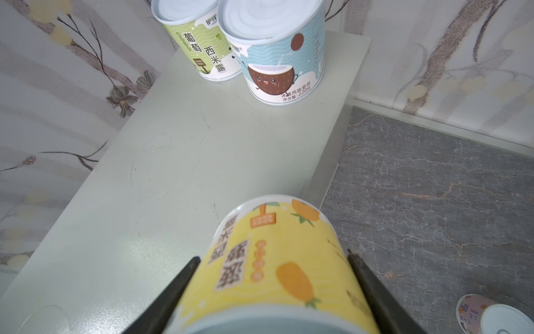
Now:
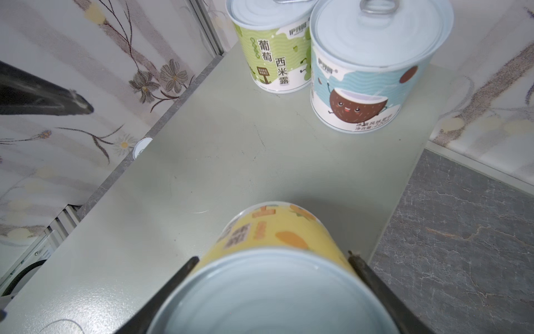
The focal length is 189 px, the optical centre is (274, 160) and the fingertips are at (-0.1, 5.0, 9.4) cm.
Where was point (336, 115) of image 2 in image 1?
[262, 90]
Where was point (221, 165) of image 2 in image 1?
[174, 152]
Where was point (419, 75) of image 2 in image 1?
[312, 41]
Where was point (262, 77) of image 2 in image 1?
[201, 68]
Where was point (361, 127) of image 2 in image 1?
[287, 97]
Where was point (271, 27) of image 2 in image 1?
[188, 19]
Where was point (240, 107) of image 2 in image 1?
[188, 99]
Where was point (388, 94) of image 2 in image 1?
[290, 62]
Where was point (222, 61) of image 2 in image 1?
[171, 60]
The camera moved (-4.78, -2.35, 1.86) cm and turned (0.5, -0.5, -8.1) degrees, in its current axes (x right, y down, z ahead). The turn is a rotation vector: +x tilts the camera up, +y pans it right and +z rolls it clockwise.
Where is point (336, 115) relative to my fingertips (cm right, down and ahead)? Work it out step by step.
Match in image 1: (262, 90)
Lens distortion: small
Without the rotation = (262, 90) rotated by (-0.5, 0.5, 8.1) degrees = (274, 91)
Shift in x = 274 − 336 = -62 px
Pixels from centre = 274 − 274 = 0 px
Depth = (focal length × move right − pixels from centre × move ahead) / shift = (189 × (-4.78) − 0 × 1.86) / (-62) = (-903.42 − 0) / (-62) = -903.42 / (-62) = 14.6 cm
Right of the camera ≈ 4.8 cm
Down from the camera ≈ -3.2 cm
Offset = (right, down, depth) − fingertips = (4.8, -3.2, 14.6) − (-0.1, 5.0, 9.4) = (4.9, -8.2, 5.2) cm
Would the fingertips close on that exact spot? no
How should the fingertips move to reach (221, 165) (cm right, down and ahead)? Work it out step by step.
Match in image 1: (174, 152)
Lens distortion: small
Without the rotation = (174, 152) rotated by (-0.5, 0.5, 8.1) degrees = (178, 140)
Shift in x = 178 − 221 = -43 px
Pixels from centre = 178 − 274 = -96 px
Depth = (focal length × move right − pixels from centre × move ahead) / shift = (189 × (-4.78) − (-96) × 1.86) / (-43) = (-903.42 − (-178.56)) / (-43) = -724.86 / (-43) = 16.9 cm
Right of the camera = (x − centre x) × depth / focal length = (221 − 274) × 16.9 / 189 = -4.7 cm
Down from the camera = (y − centre y) × depth / focal length = (165 − 160) × 16.9 / 189 = 0.4 cm
Offset = (right, down, depth) − fingertips = (-4.7, 0.4, 16.9) − (-0.1, 5.0, 9.4) = (-4.6, -4.6, 7.5) cm
Would the fingertips close on that exact spot? no
